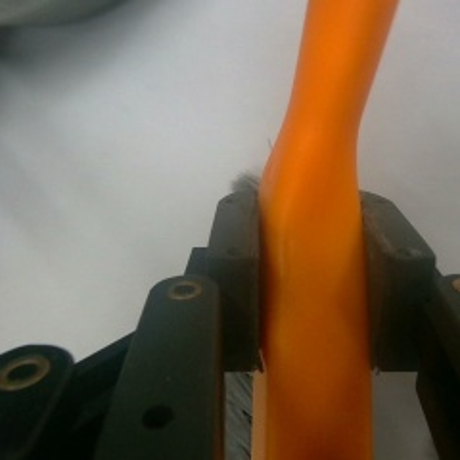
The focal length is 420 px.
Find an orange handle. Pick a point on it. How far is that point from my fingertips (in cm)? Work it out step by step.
Where the fingertips would meet: pixel (304, 254), depth ~ 11.2 cm
Orange handle: pixel (313, 388), depth ~ 7.6 cm
Forward = object depth - fingertip depth = 7.6 - 11.2 = -3.6 cm
Right of the fingertips ~ -0.1 cm
Down from the fingertips ~ 2.2 cm
Straight-line distance = sqrt(forward**2 + right**2 + down**2) = sqrt((-3.6)**2 + (-0.1)**2 + 2.2**2) = 4.2 cm
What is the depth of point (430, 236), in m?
0.130
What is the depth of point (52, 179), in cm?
19.1
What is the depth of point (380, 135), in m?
0.141
